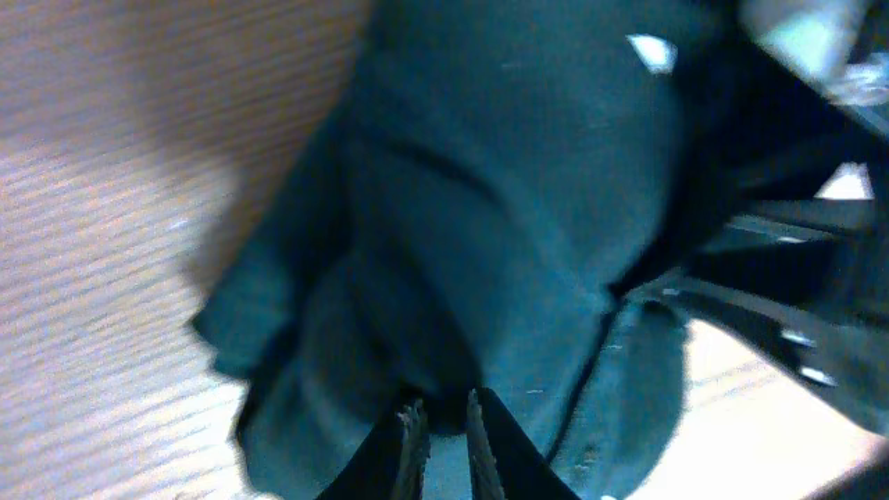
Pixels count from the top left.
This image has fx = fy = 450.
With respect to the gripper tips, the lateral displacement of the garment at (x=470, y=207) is 0.7 centimeters to the right.
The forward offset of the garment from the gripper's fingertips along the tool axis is 4.6 centimeters.
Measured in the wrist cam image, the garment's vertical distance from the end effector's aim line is 2.8 centimeters up.
